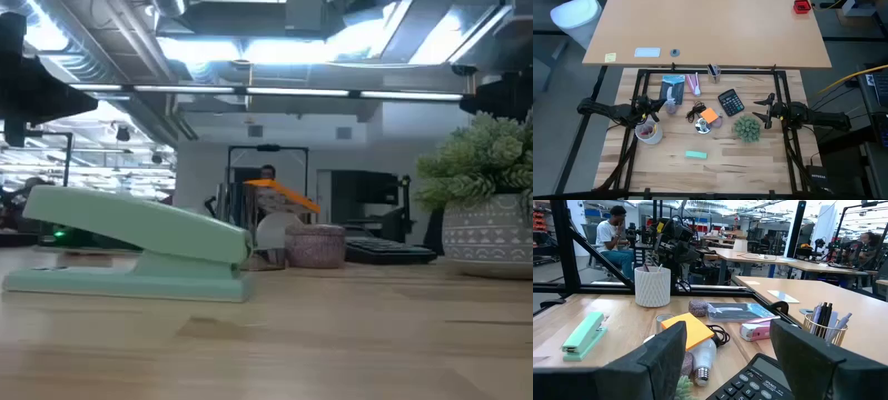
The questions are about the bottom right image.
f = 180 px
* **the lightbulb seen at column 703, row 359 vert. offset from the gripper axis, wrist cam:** Down 15.5 cm
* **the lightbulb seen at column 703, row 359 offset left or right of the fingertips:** Left 2.5 cm
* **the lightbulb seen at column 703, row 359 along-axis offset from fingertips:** 16.5 cm
